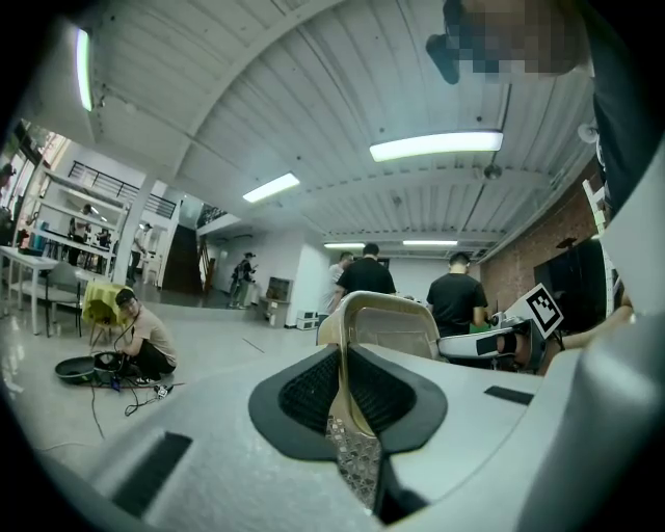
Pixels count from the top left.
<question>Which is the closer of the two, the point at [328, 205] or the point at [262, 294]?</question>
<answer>point at [328, 205]</answer>
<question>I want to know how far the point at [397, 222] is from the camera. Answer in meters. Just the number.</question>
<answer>3.33</answer>
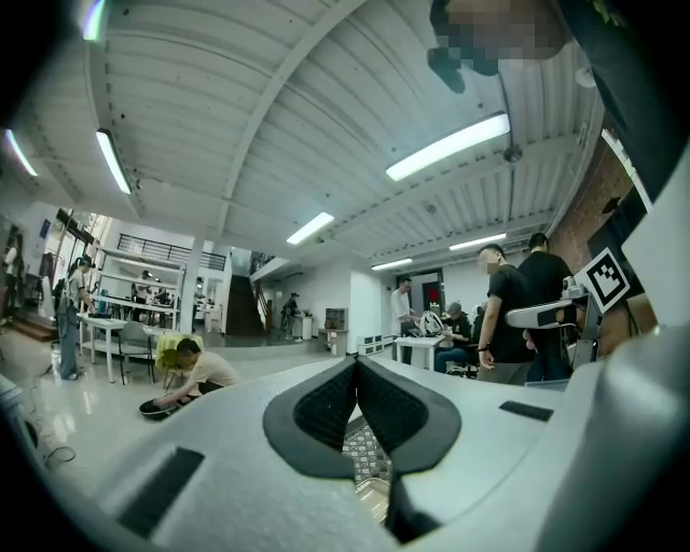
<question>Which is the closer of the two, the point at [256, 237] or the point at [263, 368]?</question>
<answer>point at [263, 368]</answer>
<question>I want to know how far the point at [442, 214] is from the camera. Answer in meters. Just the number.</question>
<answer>2.65</answer>
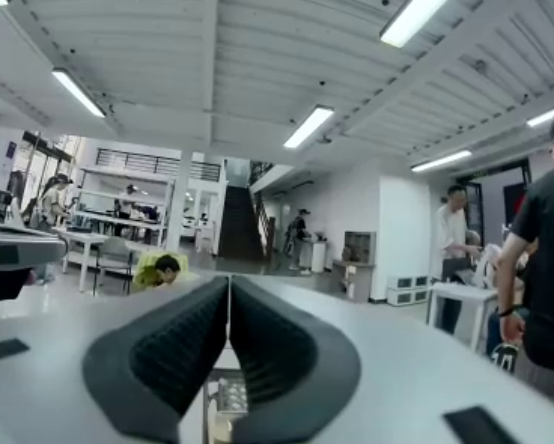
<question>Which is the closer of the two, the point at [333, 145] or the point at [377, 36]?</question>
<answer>point at [377, 36]</answer>
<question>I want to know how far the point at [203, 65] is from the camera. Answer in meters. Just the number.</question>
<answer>1.74</answer>
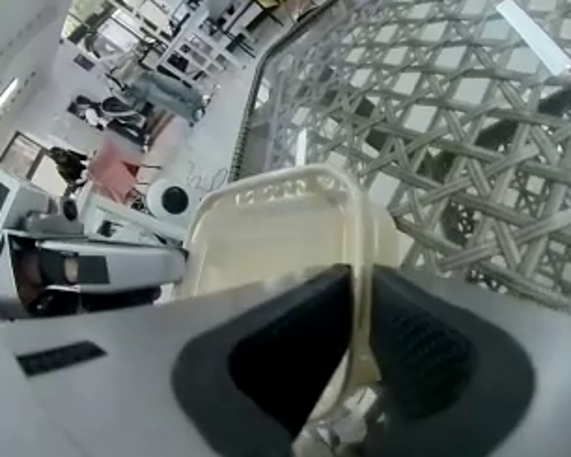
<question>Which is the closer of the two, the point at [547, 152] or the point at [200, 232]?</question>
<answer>point at [547, 152]</answer>
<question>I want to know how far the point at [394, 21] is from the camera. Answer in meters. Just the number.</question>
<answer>0.21</answer>
